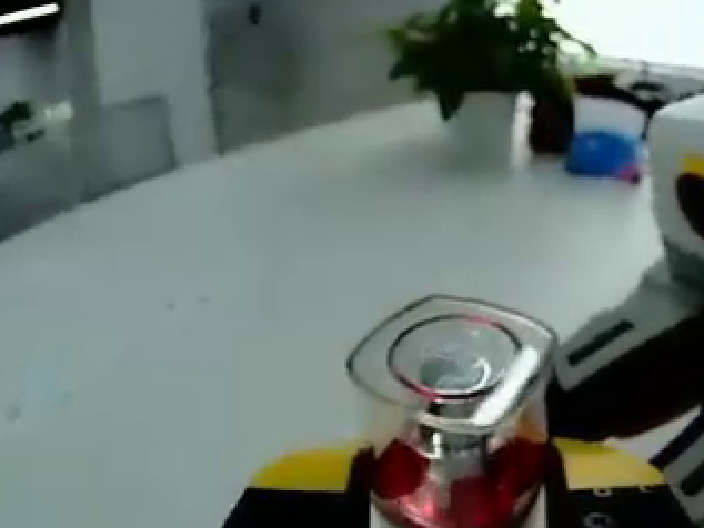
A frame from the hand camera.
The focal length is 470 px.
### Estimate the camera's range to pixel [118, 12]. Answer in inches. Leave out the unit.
78.2

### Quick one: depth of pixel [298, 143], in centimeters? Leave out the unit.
112.0

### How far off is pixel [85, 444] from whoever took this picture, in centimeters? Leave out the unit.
29.3

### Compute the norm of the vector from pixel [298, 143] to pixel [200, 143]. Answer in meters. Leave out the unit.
1.789

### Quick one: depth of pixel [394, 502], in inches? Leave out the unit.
3.9

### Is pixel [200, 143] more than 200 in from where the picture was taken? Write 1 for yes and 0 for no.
0

